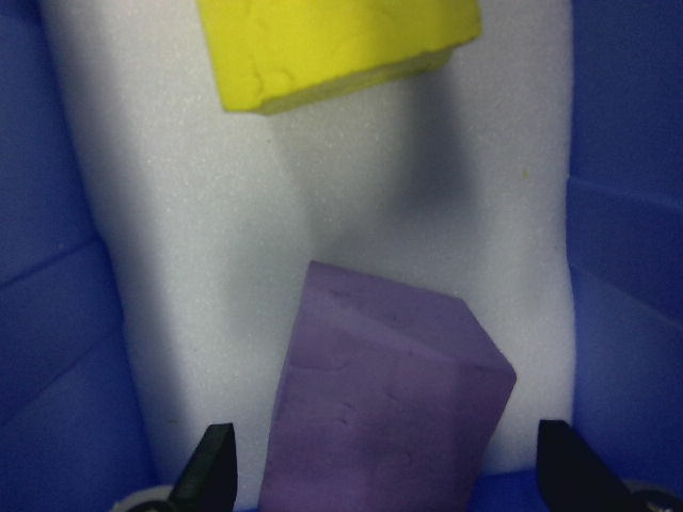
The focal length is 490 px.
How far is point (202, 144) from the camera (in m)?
0.170
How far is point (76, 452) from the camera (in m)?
0.154
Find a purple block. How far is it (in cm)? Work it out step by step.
Position in the image: (384, 410)
Edges: (280, 384), (490, 437)
Span in pixels = √((490 - 280)² + (437 - 384)²) = 217 px
True span ≈ 6.0 cm
Depth = focal length · true span / span in pixels = 490 · 6.0 / 217 = 13.5 cm
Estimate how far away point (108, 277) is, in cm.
17.8
